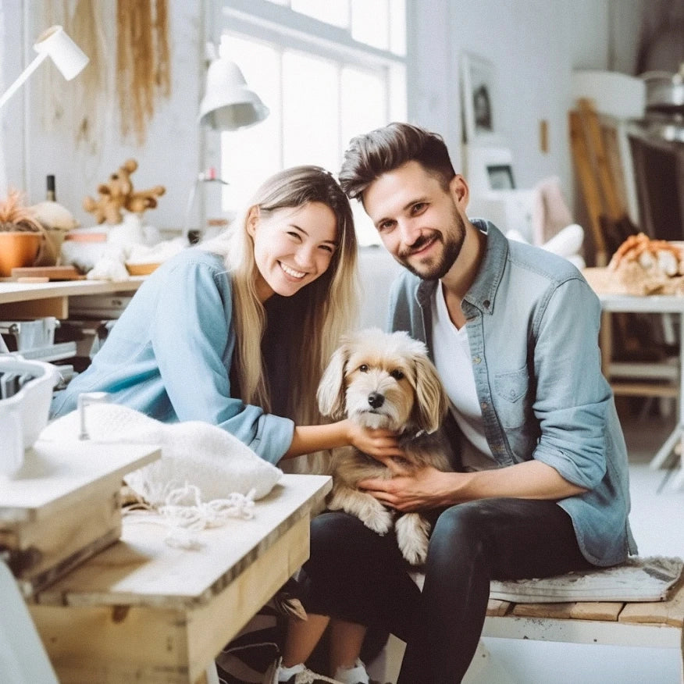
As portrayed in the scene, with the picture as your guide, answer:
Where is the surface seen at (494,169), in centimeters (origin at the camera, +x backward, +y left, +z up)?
(-567, -92, 104)

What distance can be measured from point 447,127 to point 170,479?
465 centimetres

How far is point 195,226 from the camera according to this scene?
3744 millimetres

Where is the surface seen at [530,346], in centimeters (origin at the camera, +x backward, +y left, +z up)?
(-185, -37, -1)

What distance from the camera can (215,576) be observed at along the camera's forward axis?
0.90 m

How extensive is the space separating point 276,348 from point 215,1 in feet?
7.15

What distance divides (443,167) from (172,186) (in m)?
1.89

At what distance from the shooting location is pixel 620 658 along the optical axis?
2404 mm

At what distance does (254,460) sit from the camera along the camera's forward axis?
117cm

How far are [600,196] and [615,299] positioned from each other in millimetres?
3096

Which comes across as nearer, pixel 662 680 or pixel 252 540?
pixel 252 540

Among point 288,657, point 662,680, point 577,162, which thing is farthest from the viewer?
point 577,162

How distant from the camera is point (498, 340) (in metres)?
1.86

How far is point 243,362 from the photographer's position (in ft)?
5.98

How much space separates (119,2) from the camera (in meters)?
3.21

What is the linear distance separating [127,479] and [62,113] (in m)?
2.22

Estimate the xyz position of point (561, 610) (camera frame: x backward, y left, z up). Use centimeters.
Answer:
(-165, -39, -48)

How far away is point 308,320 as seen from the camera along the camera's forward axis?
203 centimetres

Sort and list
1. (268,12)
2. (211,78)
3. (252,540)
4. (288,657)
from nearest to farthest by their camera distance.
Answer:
(252,540) → (288,657) → (211,78) → (268,12)

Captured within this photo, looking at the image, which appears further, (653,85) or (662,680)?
(653,85)

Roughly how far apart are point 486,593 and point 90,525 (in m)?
0.82

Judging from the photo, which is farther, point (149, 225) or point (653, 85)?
point (653, 85)

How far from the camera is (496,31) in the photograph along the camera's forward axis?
6023 mm
